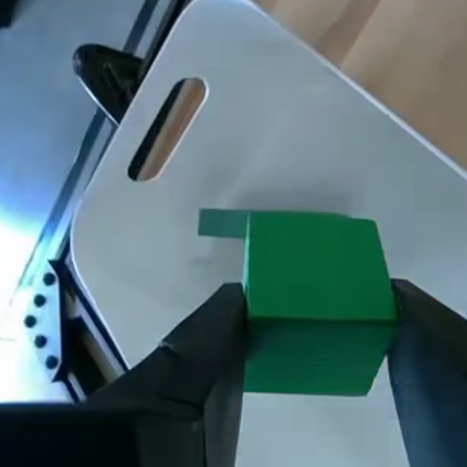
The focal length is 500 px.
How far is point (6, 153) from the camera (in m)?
2.28
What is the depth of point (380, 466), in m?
0.21
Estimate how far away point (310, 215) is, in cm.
10.6
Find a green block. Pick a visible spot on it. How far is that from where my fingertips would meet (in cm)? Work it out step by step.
Where the fingertips would meet: pixel (315, 308), depth ≈ 11.0 cm
Green block: pixel (310, 267), depth ≈ 9.8 cm
Forward = object depth - fingertip depth = 9.8 - 11.0 = -1.2 cm
Right of the fingertips ≈ -0.2 cm
Down from the fingertips ≈ -1.0 cm
Distance = sqrt(forward^2 + right^2 + down^2) = sqrt((-1.2)^2 + (-0.2)^2 + (-1.0)^2) = 1.6 cm
